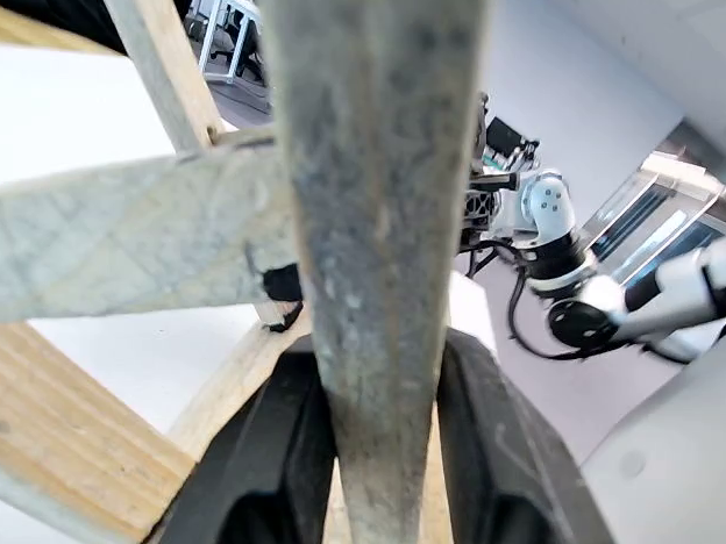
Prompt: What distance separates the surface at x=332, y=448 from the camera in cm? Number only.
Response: 7.1

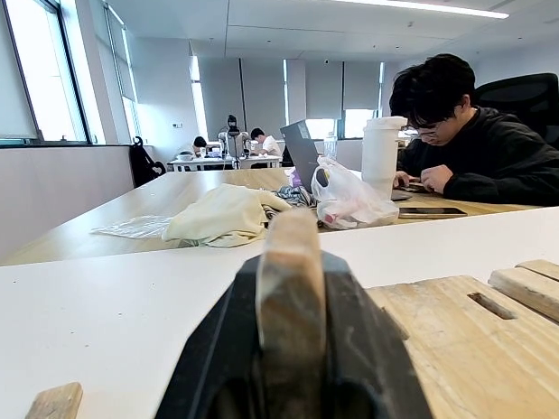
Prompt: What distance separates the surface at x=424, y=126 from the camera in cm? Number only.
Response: 79.6

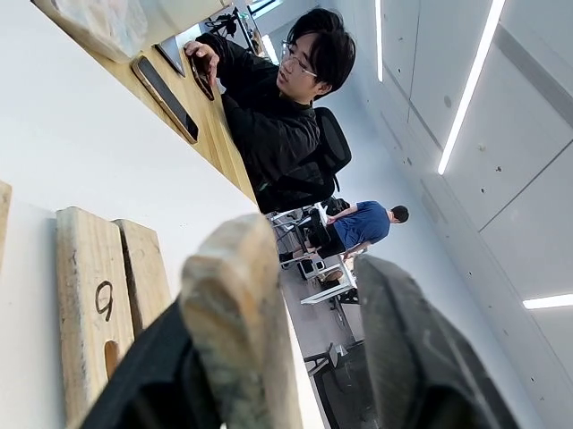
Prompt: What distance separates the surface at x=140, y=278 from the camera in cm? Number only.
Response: 21.5

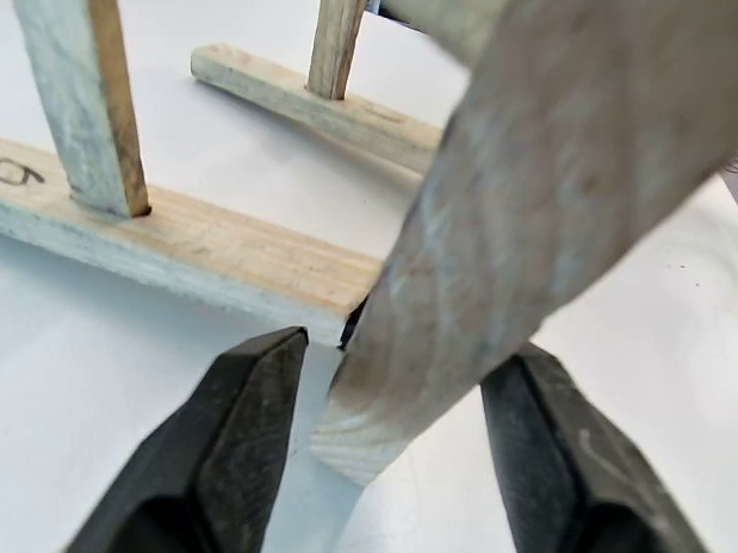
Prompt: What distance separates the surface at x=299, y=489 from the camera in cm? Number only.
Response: 10.8

